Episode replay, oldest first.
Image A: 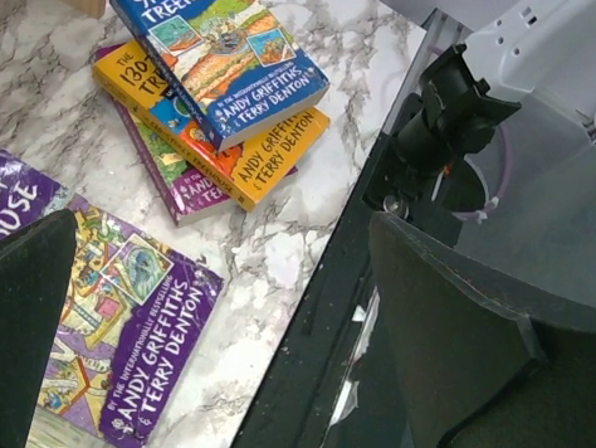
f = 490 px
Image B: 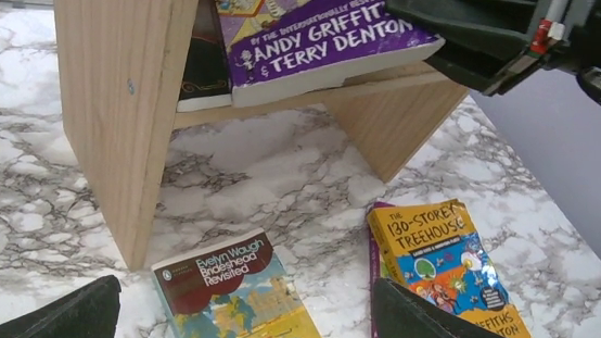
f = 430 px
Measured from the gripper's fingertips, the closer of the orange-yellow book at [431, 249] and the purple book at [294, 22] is the purple book.
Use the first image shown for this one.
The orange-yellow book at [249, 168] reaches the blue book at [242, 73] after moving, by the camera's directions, 7 mm left, 88 mm up and 20 mm forward.
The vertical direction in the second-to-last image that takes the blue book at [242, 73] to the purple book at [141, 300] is down.
